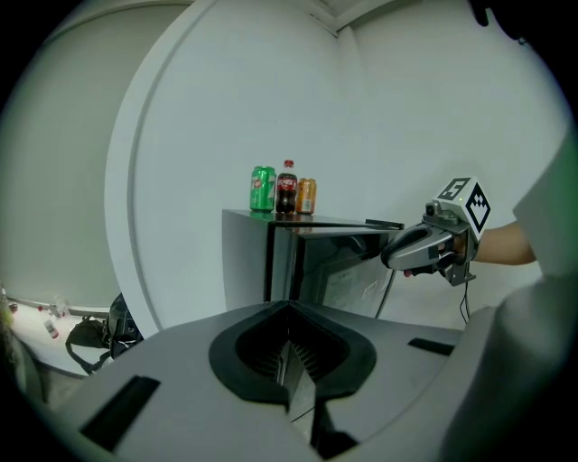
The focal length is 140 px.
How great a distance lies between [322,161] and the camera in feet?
2.008

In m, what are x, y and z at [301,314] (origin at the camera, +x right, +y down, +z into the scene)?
(0.008, 0.058, 0.087)

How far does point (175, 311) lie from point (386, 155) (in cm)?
119.9

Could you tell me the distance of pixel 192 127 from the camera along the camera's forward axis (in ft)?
1.077

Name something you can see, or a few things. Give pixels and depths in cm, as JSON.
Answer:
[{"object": "fridge", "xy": [315, 262], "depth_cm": 12.0}]

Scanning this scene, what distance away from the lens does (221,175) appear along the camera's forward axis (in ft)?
1.381

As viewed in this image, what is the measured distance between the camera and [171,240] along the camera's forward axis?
37.5 cm

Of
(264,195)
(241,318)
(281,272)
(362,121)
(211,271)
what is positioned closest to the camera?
(241,318)

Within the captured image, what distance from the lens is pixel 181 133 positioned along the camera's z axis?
0.317 meters

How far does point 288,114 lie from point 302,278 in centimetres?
66.4

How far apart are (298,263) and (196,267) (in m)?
0.483

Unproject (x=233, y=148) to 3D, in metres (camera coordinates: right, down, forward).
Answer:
(-0.196, -0.298, 0.417)

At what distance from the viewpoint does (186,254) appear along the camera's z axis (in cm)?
40.9

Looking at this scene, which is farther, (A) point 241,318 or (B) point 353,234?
(B) point 353,234

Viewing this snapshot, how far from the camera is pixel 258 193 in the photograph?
1.090 ft

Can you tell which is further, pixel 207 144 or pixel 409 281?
pixel 409 281

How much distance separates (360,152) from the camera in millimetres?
657

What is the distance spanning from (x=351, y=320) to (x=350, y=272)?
0.091 meters
